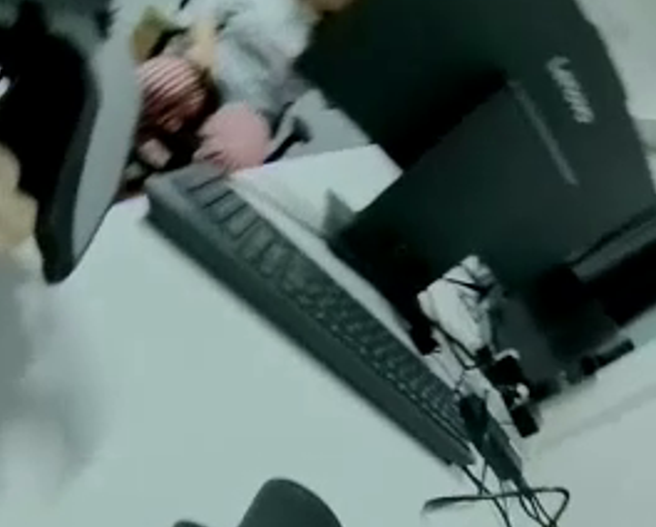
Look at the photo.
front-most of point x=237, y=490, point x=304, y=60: point x=237, y=490
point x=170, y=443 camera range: 18.0 cm
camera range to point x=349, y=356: 32.4 cm
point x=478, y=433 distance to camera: 43.6 cm
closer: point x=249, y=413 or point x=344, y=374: point x=249, y=413
